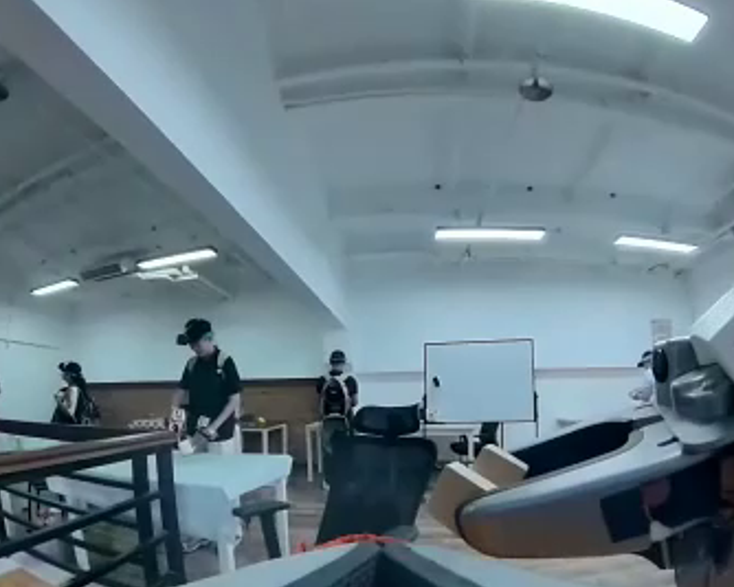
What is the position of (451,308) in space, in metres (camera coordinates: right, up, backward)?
(1.271, -0.206, -4.961)

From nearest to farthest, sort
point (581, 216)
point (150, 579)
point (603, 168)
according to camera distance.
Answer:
point (150, 579) < point (603, 168) < point (581, 216)

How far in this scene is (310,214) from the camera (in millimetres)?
3465

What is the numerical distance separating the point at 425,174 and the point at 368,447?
3206 mm

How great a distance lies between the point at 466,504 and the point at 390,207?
13.665 feet

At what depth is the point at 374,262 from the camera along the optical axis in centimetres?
528.4

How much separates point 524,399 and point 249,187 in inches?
130.76

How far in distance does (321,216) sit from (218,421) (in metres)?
2.519

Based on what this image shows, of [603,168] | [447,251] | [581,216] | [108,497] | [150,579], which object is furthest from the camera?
[447,251]

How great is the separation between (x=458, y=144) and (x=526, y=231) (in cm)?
122.6

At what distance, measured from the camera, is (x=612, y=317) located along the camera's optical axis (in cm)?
467.0

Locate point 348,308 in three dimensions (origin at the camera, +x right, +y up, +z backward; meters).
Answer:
(-0.284, -0.226, -5.082)

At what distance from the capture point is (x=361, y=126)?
3142 mm

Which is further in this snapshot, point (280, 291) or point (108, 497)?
point (280, 291)

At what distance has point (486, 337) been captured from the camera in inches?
188.61

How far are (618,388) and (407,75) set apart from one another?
16.730ft

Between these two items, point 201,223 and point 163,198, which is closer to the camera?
point 163,198

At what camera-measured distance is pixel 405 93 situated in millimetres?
2546

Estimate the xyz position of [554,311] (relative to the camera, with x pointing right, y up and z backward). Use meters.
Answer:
(2.909, -0.169, -4.800)

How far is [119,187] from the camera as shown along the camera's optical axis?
3.393 metres

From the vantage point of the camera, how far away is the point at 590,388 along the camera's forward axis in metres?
4.404

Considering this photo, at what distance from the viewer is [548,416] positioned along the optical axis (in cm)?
436.6

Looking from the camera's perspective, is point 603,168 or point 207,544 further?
point 603,168
